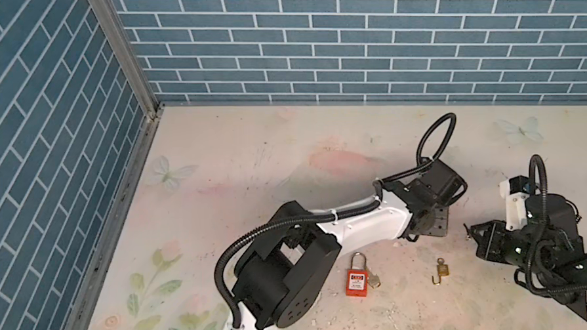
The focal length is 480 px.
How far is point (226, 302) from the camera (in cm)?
56.5
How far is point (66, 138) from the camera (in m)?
0.930
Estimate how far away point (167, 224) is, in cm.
104.1
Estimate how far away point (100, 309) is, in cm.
90.0
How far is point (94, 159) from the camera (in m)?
1.018
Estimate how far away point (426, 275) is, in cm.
94.1
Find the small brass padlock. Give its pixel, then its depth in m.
(443, 269), 0.942 m
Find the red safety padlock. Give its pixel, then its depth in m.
(357, 279), 0.917 m
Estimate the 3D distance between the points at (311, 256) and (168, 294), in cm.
49.5
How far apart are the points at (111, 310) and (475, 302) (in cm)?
68.2
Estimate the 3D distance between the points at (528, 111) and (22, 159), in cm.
107.9
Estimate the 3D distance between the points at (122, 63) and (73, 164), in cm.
30.3
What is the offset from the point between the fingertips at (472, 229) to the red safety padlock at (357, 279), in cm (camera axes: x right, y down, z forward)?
-21.0, 10.1, 3.5
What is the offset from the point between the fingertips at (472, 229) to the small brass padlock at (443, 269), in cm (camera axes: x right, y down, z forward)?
-4.4, 8.8, 6.0
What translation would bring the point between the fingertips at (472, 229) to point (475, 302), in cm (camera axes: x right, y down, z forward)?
1.2, 14.2, 2.8
